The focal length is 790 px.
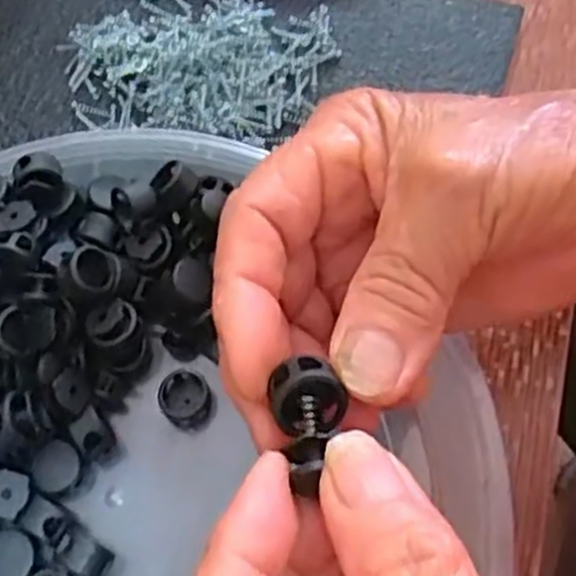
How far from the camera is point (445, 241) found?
0.188m

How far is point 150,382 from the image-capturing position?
29.1cm

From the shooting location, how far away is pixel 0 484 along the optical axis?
9.92 inches

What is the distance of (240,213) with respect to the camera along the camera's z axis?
0.197 meters

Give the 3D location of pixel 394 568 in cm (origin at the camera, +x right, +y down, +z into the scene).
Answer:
(1.9, 5.0, 15.3)

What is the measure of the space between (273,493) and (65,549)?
0.352 feet

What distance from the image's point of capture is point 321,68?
13.00 inches

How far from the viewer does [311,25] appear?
1.108 ft

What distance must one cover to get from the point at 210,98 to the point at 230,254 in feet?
0.465

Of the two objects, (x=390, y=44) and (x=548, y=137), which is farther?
(x=390, y=44)

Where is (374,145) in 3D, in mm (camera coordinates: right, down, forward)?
(23, -38, 203)

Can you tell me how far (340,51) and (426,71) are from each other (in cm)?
3.9

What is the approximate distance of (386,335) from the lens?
0.622 ft

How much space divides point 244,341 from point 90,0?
0.234 metres

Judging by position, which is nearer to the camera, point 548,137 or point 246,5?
point 548,137

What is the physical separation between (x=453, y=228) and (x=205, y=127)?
153 mm

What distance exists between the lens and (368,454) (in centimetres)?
17.2

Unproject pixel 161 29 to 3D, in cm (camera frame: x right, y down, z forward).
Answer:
(-5.6, -11.5, 33.6)

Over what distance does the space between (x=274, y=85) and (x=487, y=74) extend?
9.2 centimetres

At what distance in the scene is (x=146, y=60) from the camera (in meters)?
0.324
